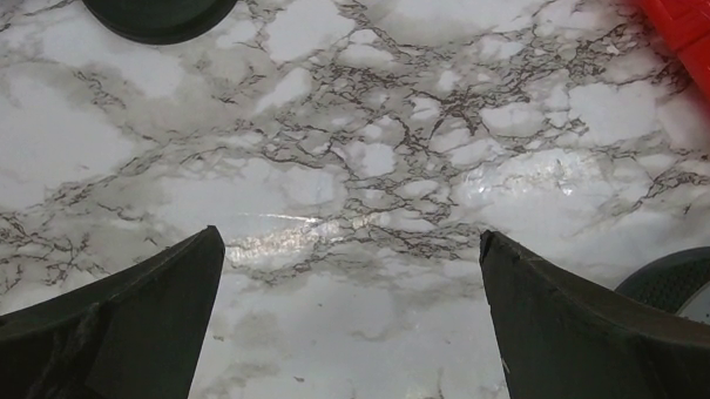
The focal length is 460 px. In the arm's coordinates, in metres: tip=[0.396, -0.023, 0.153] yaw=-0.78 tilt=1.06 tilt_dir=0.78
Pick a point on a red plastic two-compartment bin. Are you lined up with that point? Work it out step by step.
Red plastic two-compartment bin: pixel (696, 15)
Going straight down, the gripper lands at: (354, 257)
Offset right in the picture ≈ 0.198 m
Offset up in the picture ≈ 0.137 m
Picture right, in the arm's axes = (cos(yaw), sin(yaw)) = (cos(-0.78), sin(-0.78)) = (0.711, -0.703)
Picture up, in the arm's axes = (-sin(yaw), cos(yaw)) = (0.703, 0.711)
Move = offset right × picture right + offset up × picture up = 0.198 × (0.711, -0.703) + 0.137 × (0.703, 0.711) = (0.237, -0.042) m
New position = tip + move = (0.396, -0.023) + (0.237, -0.042) = (0.633, -0.065) m
Length of the move = √(0.237² + (-0.042)²) = 0.241 m
Lined up (within 0.02 m)? 0.241 ≥ 0.02, so no
